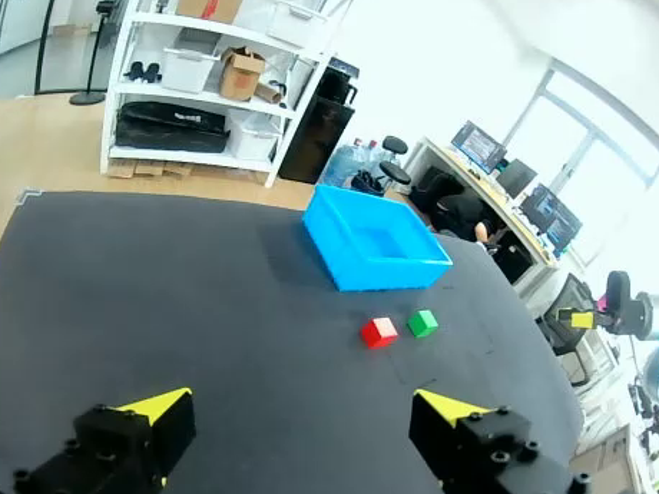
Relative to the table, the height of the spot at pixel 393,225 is 26 mm.
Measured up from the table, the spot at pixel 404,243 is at 19 mm.
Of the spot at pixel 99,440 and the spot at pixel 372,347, the spot at pixel 99,440 is higher.
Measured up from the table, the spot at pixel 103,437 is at 173 mm.
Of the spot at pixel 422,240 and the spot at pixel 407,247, the spot at pixel 422,240 is higher.
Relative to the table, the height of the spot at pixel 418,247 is 40 mm.
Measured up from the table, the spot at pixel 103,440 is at 172 mm.
